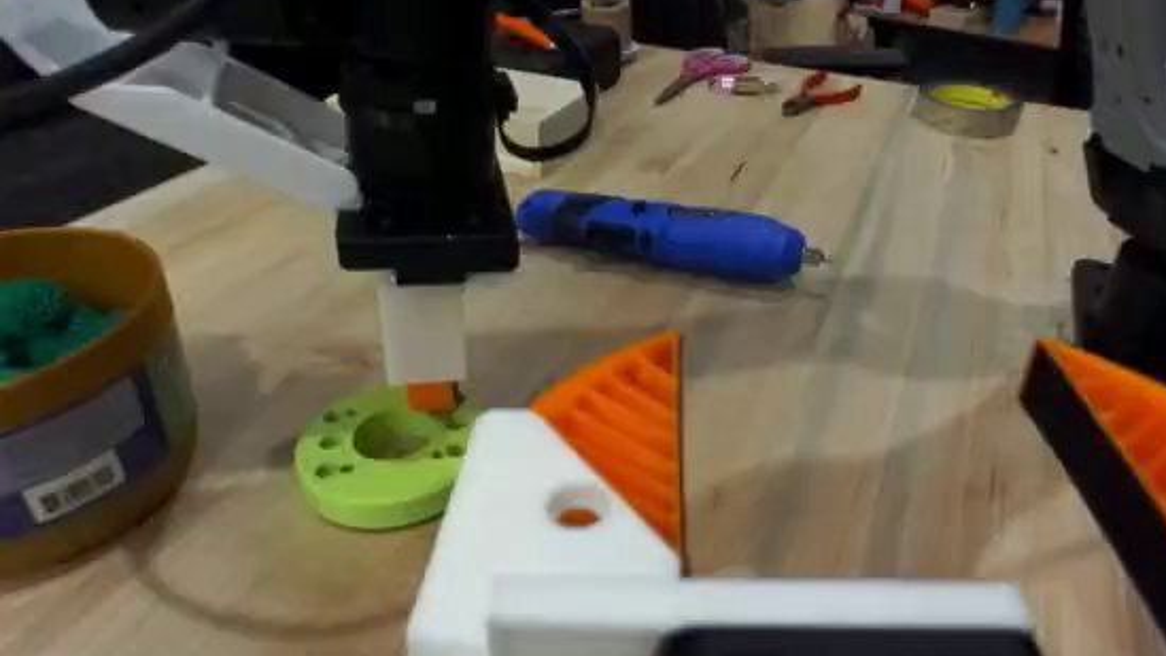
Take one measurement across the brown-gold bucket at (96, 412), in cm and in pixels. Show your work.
True span ≈ 14.5 cm
Edge pixels: (97, 232), (97, 544)
Span in the image = 544 - 232 = 312 px
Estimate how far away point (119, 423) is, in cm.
31.4
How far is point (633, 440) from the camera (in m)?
0.158
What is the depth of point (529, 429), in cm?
15.1
